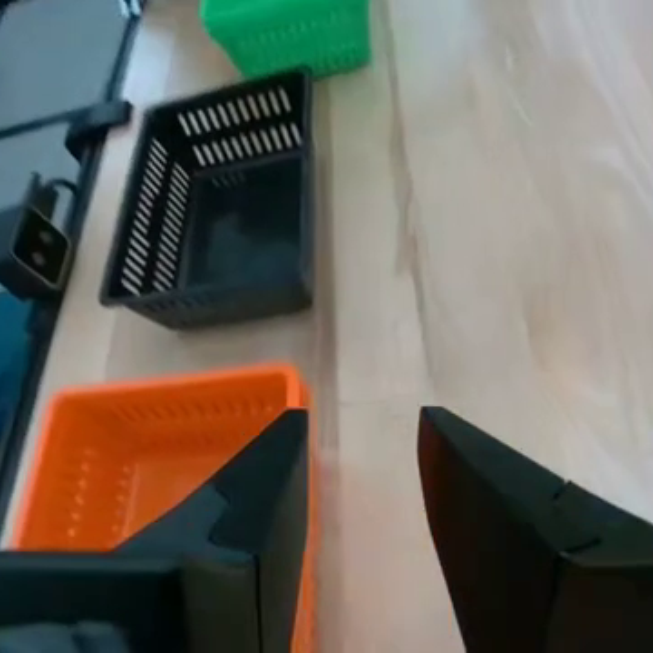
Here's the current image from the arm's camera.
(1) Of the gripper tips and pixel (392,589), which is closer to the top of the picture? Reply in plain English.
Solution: The gripper tips are nearer the top of the picture than pixel (392,589).
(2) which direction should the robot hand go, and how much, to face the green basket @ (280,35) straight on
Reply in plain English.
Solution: 2.8 cm to the left and 10.3 cm up, then it's aligned.
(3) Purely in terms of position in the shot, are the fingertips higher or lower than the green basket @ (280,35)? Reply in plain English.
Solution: The fingertips are lower in the shot.
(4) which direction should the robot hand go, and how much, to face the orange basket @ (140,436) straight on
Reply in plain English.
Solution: 8.8 cm to the left and 8.6 cm down, then it's aligned.
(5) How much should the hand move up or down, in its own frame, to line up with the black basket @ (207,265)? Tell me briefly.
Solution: Go 3.4 cm down.
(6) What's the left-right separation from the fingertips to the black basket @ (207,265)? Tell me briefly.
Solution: 7.1 cm to the left, approximately.
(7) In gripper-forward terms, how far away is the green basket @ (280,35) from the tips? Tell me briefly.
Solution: 33.4 cm ahead.
